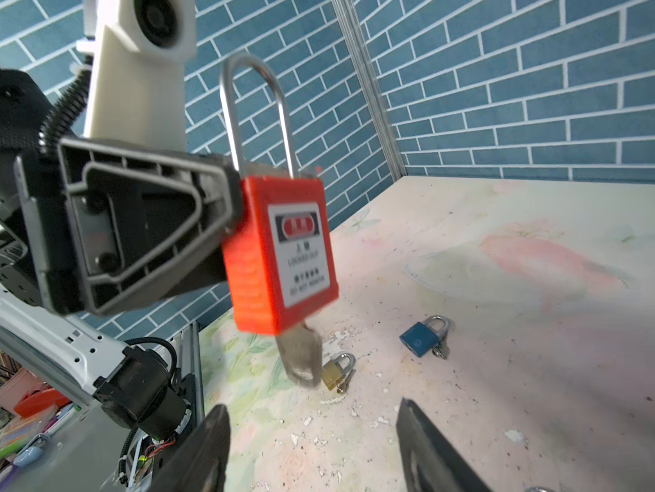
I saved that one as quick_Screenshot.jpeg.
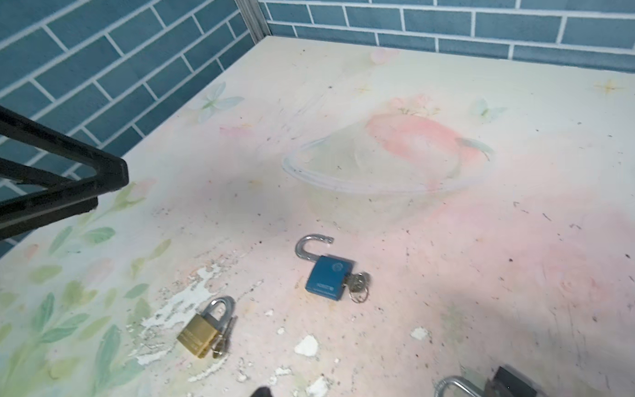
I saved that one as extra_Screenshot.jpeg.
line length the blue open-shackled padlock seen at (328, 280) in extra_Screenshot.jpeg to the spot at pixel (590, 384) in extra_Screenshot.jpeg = 220 mm
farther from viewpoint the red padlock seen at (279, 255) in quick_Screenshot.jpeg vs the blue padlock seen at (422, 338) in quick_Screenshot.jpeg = the blue padlock
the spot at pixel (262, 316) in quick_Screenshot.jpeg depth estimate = 85 mm
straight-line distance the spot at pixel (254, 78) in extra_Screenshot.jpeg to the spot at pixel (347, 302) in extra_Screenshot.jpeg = 480 mm
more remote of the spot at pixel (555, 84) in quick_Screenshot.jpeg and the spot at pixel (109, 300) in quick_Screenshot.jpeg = the spot at pixel (555, 84) in quick_Screenshot.jpeg
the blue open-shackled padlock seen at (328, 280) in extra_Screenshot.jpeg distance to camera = 295 mm
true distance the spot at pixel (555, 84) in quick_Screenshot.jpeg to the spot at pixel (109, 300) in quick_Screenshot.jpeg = 644 mm
